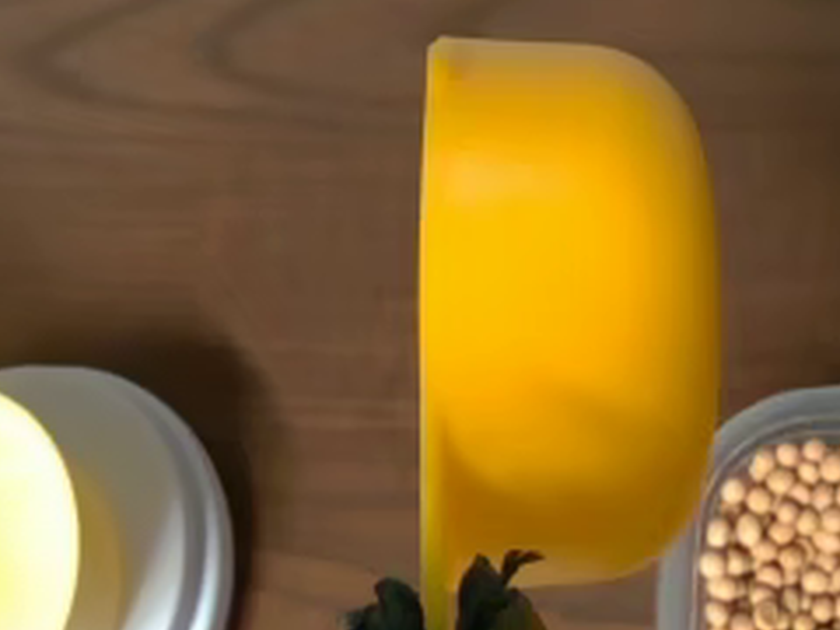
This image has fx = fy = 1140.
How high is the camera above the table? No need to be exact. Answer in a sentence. The camera is 363 mm above the table.
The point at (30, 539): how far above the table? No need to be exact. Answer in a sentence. The point at (30, 539) is 44 mm above the table.
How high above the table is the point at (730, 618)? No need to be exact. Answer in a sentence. Relative to the table, the height of the point at (730, 618) is 67 mm.
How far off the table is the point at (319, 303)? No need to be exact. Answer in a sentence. Relative to the table, the height of the point at (319, 303) is 0 mm.
